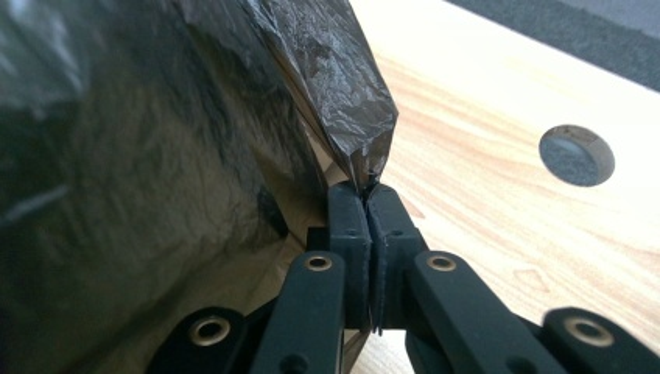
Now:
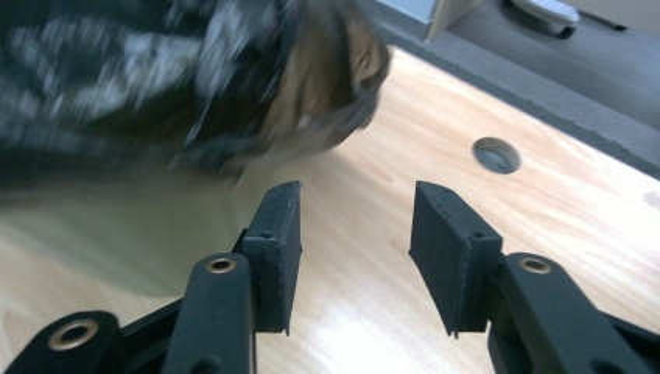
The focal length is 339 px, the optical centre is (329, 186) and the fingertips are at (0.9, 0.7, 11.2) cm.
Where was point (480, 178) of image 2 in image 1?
[554, 198]
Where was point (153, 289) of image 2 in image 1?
out of view
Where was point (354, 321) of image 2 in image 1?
out of view
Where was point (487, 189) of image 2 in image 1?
[567, 215]
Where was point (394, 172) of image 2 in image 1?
[425, 201]
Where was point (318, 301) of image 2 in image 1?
out of view
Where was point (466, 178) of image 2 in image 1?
[532, 200]
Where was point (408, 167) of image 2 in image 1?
[445, 190]
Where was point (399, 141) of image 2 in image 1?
[429, 148]
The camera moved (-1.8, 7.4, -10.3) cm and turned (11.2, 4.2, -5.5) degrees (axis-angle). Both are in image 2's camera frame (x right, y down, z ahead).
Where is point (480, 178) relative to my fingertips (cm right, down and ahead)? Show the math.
In image 1: (554, 198)
Lens distortion: small
With the camera's turn undone = (554, 198) rotated by (-11.2, -4.2, 5.5) degrees = (521, 284)
Shift in y = 284 - 178 = 106 px
Pixels from centre = 284 - 186 = 98 px
Depth = (focal length × move down - pixels from centre × move ahead) / shift = (339 × 7.4 - 98 × (-10.3)) / 106 = (2508.6 - (-1009.4)) / 106 = 3518 / 106 = 33.2 cm
Right of the camera = (x - centre x) × depth / focal length = (480 - 329) × 33.2 / 339 = 14.8 cm
Down from the camera = (y - centre y) × depth / focal length = (178 - 186) × 33.2 / 339 = -0.8 cm
Offset = (right, down, depth) - fingertips = (14.8, -0.8, 33.2) - (0.9, 0.7, 11.2) = (13.9, -1.5, 22.0) cm
Between the fingers? no
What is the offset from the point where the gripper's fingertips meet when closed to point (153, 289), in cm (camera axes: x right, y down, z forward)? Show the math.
In image 1: out of view, so can't triangulate
Depth by eye ≈ 25.3 cm
Right of the camera = (x - centre x) × depth / focal length = (153 - 329) × 25.3 / 339 = -13.1 cm
Down from the camera = (y - centre y) × depth / focal length = (289 - 186) × 25.3 / 339 = 7.7 cm
Offset = (right, down, depth) - fingertips = (-13.1, 7.7, 25.3) - (0.9, 0.7, 11.2) = (-14.0, 7.0, 14.1) cm
Between the fingers? no
